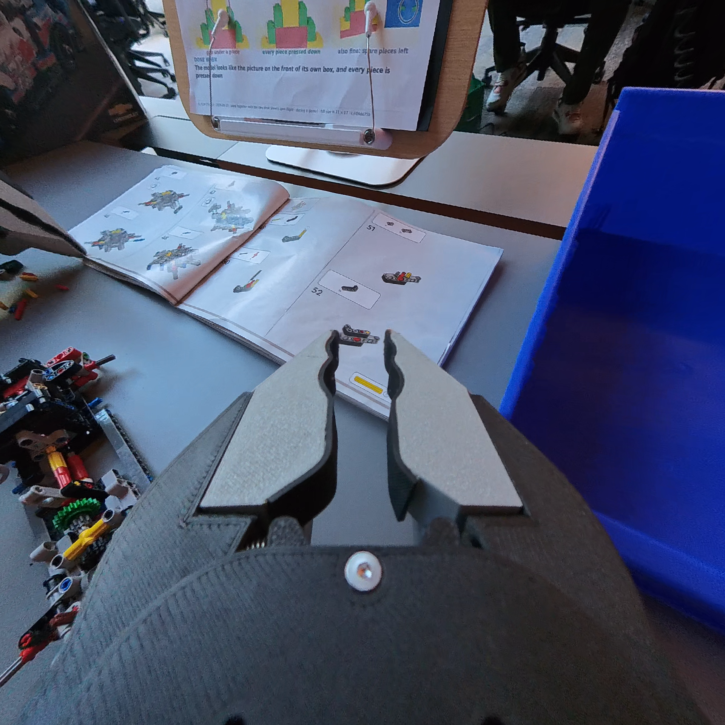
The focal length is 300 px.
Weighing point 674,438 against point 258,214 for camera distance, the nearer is point 674,438.
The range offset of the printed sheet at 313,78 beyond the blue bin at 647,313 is 0.060 m.
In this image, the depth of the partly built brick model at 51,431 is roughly 0.222 m.
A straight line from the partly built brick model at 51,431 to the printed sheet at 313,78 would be 0.380 m long.
